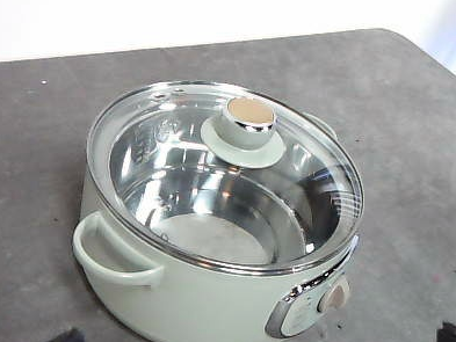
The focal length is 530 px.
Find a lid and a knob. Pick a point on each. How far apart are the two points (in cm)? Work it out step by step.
Lid: pixel (236, 183), depth ≈ 55.6 cm
Knob: pixel (337, 295), depth ≈ 44.3 cm
Difference across the image ≈ 13.9 cm
Depth difference = 55.6 − 44.3 = 11.3 cm
Straight-line distance = √(difference across the image² + depth difference²) = √(13.9² + 11.3²) = 17.9 cm
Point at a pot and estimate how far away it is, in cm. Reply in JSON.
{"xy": [215, 235], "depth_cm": 56.4}
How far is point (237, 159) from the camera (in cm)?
41.0
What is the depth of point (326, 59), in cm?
93.7
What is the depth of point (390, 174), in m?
0.747
